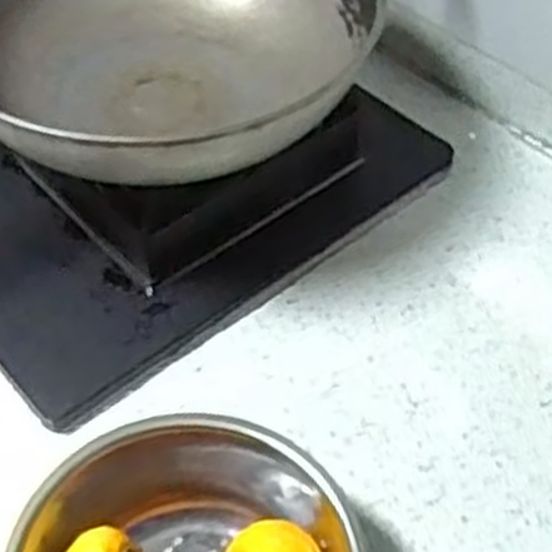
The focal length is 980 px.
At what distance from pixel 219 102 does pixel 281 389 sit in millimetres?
244

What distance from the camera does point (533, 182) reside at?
86.5cm

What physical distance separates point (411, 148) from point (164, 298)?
26.3 cm

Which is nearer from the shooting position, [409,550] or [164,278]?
[409,550]

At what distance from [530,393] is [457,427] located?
62 millimetres

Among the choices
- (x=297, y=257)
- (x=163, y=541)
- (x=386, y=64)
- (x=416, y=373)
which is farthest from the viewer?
(x=386, y=64)

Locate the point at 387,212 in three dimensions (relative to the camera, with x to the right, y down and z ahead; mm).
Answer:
(94, -55, 840)

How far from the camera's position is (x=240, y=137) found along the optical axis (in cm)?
65.0

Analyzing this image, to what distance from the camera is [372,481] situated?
0.687 m

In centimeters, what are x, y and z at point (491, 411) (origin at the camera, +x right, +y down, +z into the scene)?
(15.3, 9.6, 71.8)

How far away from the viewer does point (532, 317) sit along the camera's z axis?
77.1 cm

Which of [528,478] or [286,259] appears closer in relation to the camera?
[528,478]

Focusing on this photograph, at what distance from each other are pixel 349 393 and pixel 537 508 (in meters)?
0.149

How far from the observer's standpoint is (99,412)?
0.720 m

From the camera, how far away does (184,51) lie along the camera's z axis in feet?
2.802

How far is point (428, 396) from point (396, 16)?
1.274 feet

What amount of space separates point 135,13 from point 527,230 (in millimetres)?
390

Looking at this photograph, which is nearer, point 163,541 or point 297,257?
point 163,541

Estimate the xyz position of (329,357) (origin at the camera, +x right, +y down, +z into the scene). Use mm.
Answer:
(40, 61, 752)

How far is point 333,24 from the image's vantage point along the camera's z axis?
80.6 centimetres

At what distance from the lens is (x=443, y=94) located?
956 mm

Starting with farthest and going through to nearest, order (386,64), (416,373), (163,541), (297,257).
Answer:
(386,64), (297,257), (416,373), (163,541)

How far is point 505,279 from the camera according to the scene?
31.29 inches
